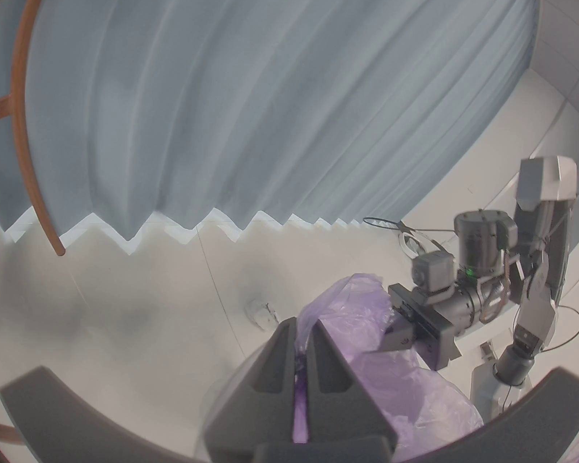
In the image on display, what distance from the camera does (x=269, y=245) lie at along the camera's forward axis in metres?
0.757

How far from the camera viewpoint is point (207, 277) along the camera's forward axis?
0.527 meters

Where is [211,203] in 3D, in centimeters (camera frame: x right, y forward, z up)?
(-25.7, 59.0, 9.2)

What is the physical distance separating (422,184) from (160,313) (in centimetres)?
199.6

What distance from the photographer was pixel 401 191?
4.362 feet

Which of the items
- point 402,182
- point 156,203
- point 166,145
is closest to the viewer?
point 166,145

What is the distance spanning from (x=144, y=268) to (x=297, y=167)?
0.604 m

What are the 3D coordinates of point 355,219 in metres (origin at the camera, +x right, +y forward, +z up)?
(0.495, 1.344, 0.086)

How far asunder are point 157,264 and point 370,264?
43.69 inches

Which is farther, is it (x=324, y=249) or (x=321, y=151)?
(x=324, y=249)

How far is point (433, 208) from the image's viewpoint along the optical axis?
184.8 cm

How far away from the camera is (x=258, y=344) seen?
470 millimetres

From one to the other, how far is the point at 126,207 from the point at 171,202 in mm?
154

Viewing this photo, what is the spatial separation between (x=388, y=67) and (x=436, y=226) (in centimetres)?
206.6

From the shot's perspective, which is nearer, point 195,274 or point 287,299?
point 195,274

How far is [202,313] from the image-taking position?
0.447 m

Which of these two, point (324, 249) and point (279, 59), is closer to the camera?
point (279, 59)

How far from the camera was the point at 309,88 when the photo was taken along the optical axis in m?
0.395

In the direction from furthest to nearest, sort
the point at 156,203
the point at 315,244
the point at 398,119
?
the point at 315,244, the point at 398,119, the point at 156,203

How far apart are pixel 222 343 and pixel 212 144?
480 millimetres

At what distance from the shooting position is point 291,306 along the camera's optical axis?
0.615 m

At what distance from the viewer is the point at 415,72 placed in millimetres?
437

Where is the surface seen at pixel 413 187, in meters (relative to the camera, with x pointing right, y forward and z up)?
(1.067, 1.390, 0.370)
